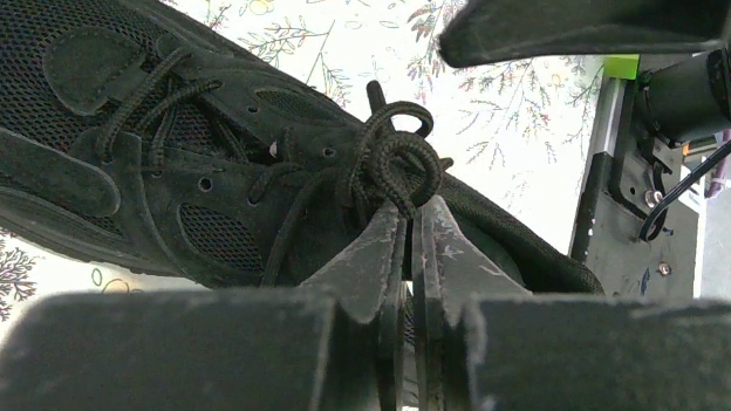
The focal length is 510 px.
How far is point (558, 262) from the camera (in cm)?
19.3
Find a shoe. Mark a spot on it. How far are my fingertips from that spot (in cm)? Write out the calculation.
Where the fingertips would meet: at (416, 206), depth ≈ 14.9 cm
Shoe: at (161, 159), depth ≈ 14.9 cm
Forward = object depth - fingertip depth = 14.9 - 14.9 = 0.0 cm
Right of the fingertips ≈ -7.6 cm
Down from the fingertips ≈ -1.4 cm
Straight-line distance = √(forward² + right² + down²) = √(0.0² + (-7.6)² + (-1.4)²) = 7.7 cm
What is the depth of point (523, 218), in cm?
32.6
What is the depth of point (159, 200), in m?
0.151
